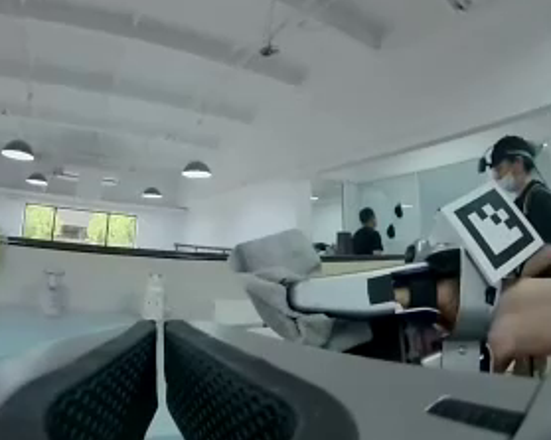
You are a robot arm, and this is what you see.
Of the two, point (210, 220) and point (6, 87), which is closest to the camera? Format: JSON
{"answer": "point (6, 87)"}
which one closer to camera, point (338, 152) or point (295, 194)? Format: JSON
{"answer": "point (338, 152)"}
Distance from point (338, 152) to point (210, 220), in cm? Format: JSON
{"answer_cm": 278}
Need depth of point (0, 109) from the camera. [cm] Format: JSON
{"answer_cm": 342}
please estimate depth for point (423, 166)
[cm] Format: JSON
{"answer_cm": 507}
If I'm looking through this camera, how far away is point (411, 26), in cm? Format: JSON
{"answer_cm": 330}
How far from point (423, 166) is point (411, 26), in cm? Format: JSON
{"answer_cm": 234}
